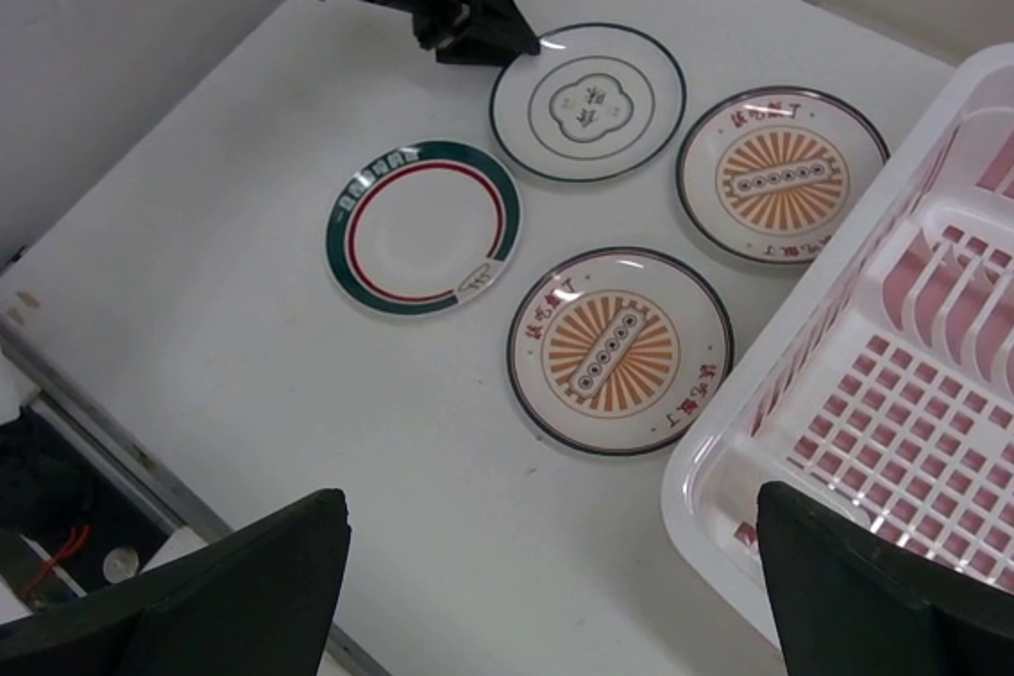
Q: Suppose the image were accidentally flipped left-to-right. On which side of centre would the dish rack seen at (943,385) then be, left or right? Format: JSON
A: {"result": "left"}
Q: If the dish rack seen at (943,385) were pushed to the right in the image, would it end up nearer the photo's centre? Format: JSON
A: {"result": "no"}
